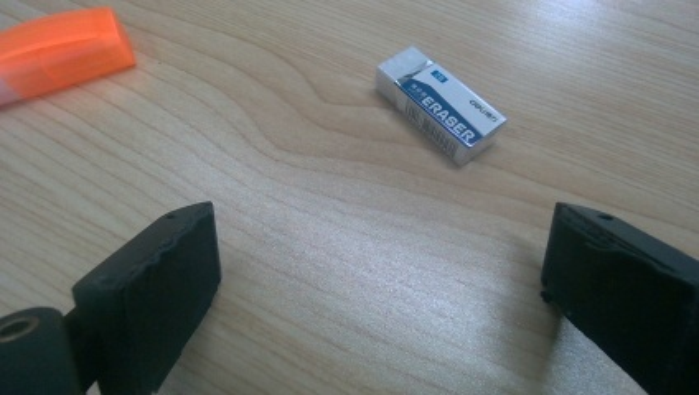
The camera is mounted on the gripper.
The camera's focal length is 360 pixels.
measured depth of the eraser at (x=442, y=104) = 4.5 inches.
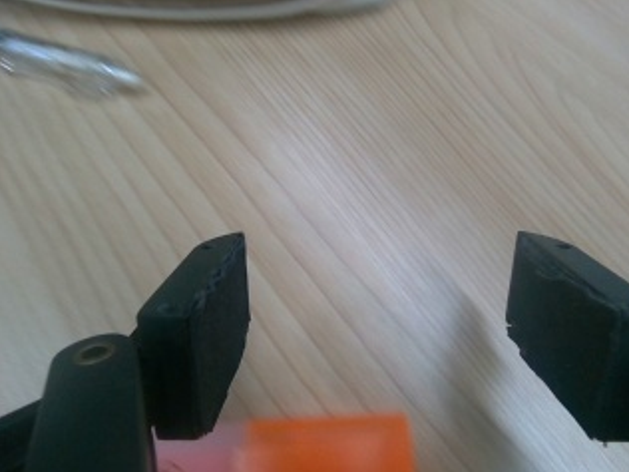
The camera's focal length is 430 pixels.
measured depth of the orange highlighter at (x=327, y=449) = 3.6 inches.
